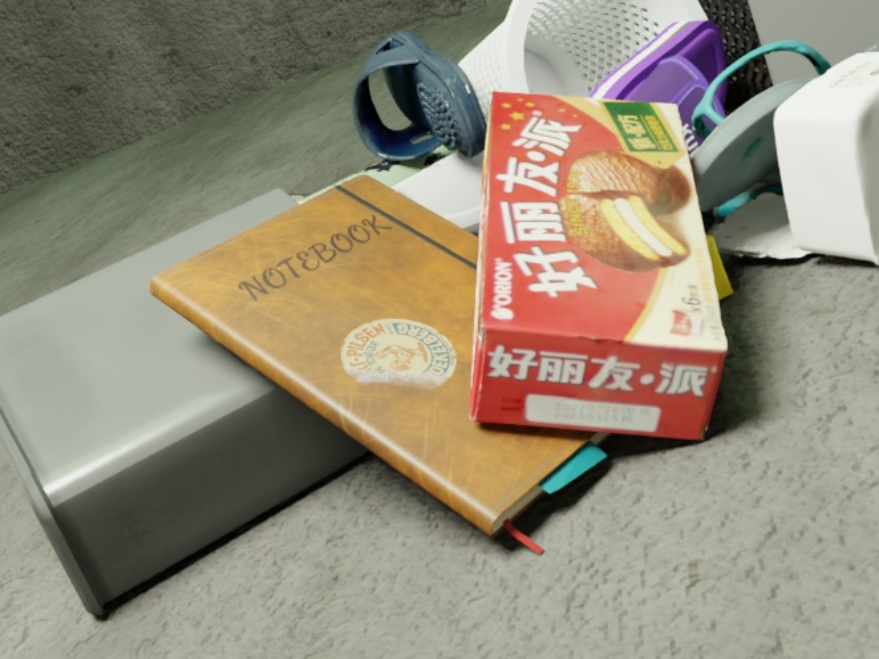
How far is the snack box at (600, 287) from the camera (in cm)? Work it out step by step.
Edge pixels: (598, 100), (598, 432)
Physical size ≈ 17.6 cm
Apparent size = 432 - 100 = 332 px
Focal length ≈ 1220 px
Distance = focal length × physical size / apparent size = 1220 × 17.6 / 332 = 64.7 cm
